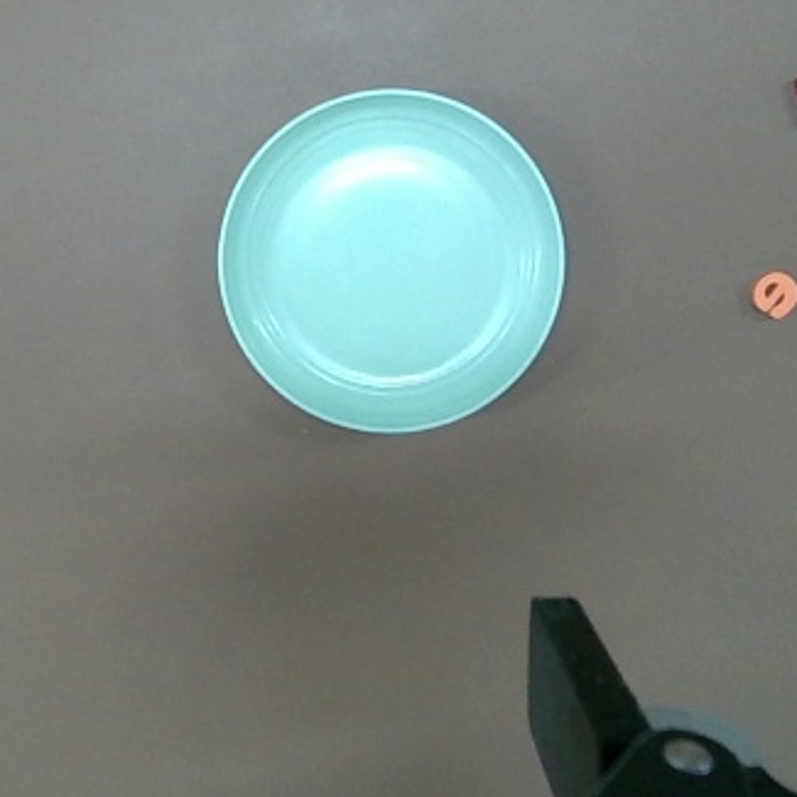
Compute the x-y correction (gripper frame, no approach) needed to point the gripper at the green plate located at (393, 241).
58 mm to the right; 37 mm up.
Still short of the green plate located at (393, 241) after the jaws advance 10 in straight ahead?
Yes.
